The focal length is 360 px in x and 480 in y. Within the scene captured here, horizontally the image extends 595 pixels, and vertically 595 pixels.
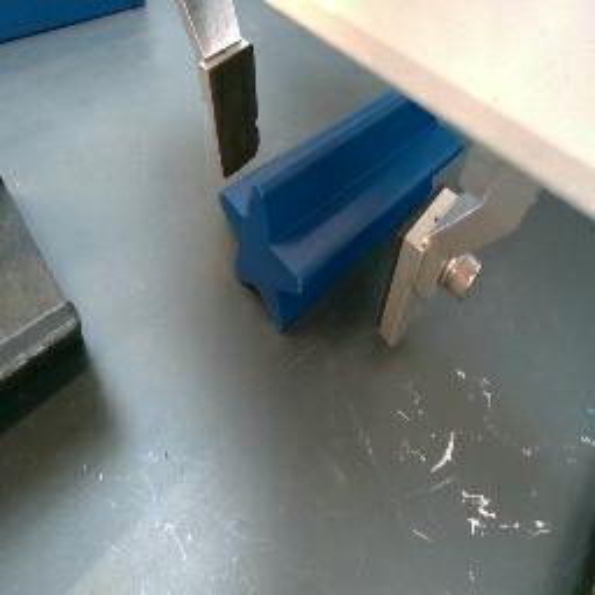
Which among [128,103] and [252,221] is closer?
[252,221]

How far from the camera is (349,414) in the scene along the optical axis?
0.122 m

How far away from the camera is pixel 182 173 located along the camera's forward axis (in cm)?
17.7

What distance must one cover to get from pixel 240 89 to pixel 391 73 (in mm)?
90

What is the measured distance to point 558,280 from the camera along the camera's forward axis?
6.29 inches

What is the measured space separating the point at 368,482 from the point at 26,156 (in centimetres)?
19.1

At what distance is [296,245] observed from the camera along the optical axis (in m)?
0.119

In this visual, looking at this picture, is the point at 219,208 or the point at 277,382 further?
the point at 219,208

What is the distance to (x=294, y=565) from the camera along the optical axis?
0.098 metres

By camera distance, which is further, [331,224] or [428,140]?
[428,140]

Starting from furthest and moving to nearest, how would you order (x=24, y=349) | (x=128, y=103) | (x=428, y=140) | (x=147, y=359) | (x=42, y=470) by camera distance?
(x=128, y=103) → (x=428, y=140) → (x=147, y=359) → (x=42, y=470) → (x=24, y=349)

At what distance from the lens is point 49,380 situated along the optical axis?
0.120m

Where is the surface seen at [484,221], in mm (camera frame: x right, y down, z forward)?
(49, -14, 92)

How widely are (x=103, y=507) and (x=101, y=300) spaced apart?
5.9cm

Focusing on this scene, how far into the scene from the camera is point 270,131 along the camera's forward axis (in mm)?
201

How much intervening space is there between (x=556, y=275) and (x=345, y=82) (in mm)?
148

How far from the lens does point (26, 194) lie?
163 mm

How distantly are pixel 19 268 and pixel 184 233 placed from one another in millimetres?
61

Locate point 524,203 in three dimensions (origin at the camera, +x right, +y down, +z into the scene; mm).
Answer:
(54, -16, 83)

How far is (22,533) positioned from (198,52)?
131mm

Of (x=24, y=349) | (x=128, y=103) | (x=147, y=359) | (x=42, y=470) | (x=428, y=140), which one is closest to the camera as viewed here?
(x=24, y=349)

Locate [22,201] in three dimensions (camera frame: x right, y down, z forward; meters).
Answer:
(-0.120, -0.032, 0.160)

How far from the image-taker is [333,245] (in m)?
0.120
